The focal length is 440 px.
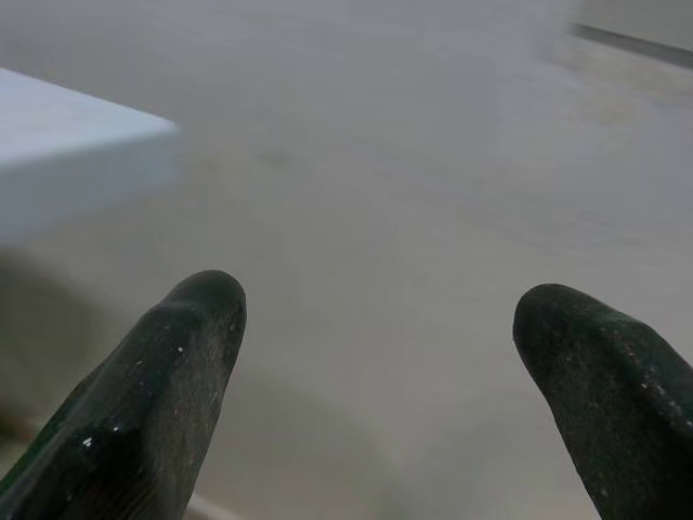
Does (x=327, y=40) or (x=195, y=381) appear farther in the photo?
(x=327, y=40)

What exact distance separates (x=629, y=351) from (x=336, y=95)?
332mm

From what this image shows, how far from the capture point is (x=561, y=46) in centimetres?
28.4

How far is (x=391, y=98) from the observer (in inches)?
13.48

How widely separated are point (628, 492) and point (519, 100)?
11.63 inches

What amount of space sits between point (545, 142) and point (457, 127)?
0.064m

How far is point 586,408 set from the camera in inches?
2.99

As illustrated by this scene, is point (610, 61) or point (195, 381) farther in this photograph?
point (610, 61)

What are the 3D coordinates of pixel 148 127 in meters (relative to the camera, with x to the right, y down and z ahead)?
(-0.137, -0.091, 0.293)

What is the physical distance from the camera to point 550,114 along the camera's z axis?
11.98 inches

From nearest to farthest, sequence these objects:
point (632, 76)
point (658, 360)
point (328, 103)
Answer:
point (658, 360) < point (632, 76) < point (328, 103)

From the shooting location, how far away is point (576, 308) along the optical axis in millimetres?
84

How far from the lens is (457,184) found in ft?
1.157

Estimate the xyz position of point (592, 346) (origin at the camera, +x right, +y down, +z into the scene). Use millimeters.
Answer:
(42, 15, 74)

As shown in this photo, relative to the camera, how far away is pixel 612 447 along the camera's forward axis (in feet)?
0.227

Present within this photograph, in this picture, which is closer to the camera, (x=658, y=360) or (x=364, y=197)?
(x=658, y=360)

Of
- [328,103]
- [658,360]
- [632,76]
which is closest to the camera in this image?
[658,360]

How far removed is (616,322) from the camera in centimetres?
7.5

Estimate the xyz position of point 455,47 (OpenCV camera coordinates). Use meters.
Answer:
(0.075, -0.153, 0.309)

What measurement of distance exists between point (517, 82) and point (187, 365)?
31.1cm

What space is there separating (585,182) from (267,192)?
10.82 inches

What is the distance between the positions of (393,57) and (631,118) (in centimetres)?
17.1

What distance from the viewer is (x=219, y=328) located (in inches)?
3.25
